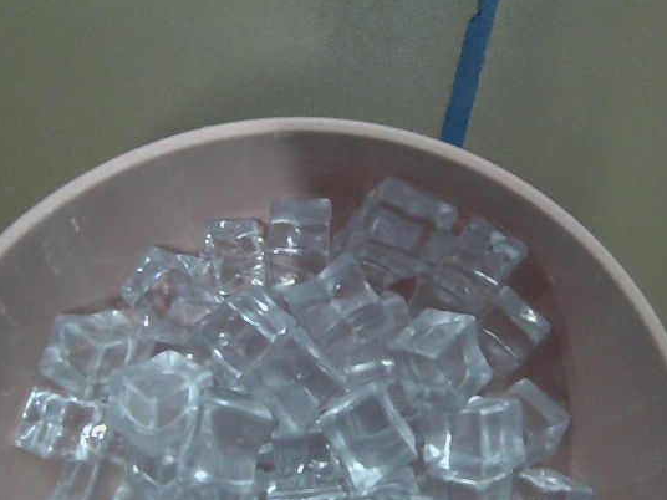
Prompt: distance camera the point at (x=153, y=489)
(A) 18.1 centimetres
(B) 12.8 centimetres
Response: A

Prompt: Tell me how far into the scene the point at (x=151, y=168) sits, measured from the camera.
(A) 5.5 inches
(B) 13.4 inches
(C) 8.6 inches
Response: A

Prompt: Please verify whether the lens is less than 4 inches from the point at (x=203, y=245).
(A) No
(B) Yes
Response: A

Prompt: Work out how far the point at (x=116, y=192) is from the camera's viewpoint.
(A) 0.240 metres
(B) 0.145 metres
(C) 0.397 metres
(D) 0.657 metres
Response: B

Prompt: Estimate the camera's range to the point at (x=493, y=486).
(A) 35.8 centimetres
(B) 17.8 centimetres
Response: B

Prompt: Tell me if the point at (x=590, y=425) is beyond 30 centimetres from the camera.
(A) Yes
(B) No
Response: B

